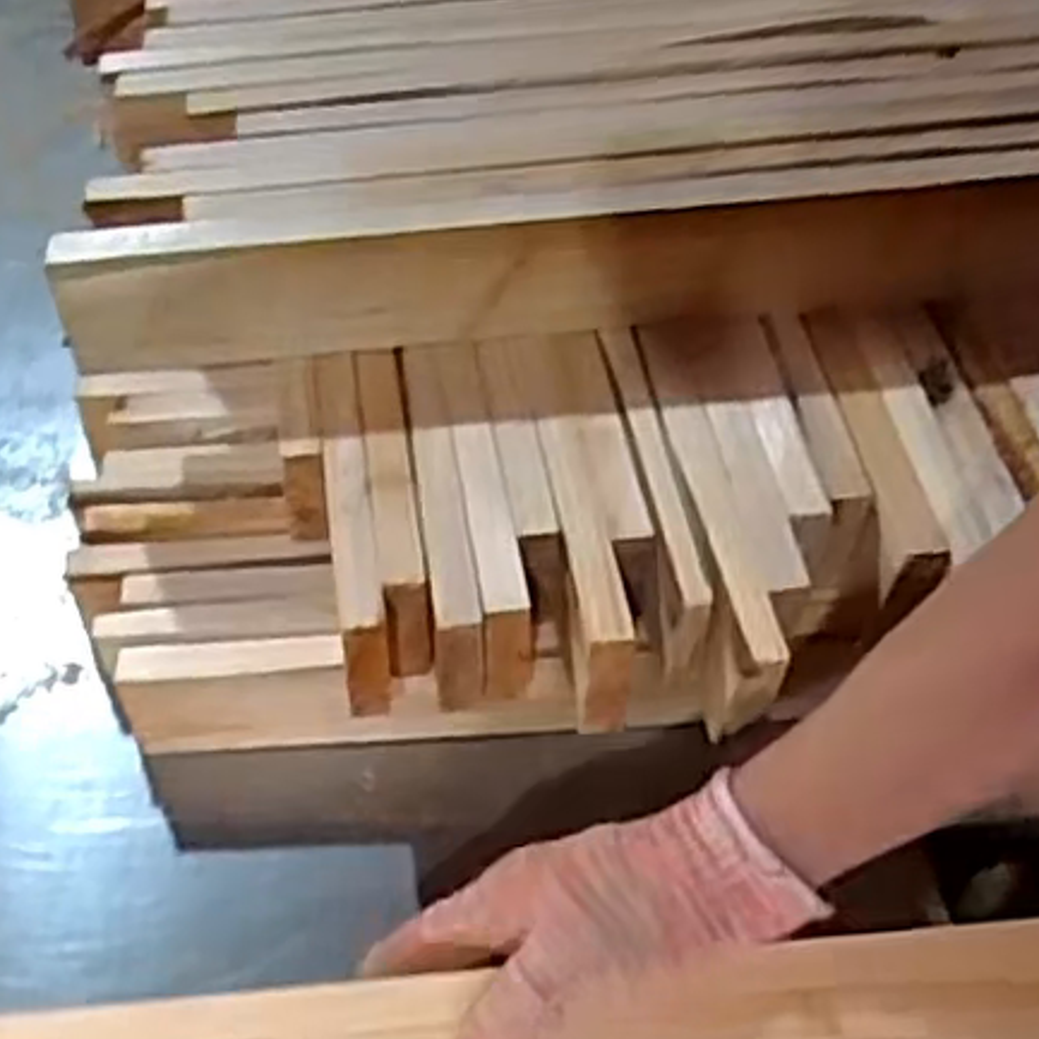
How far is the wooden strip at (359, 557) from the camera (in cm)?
59.4
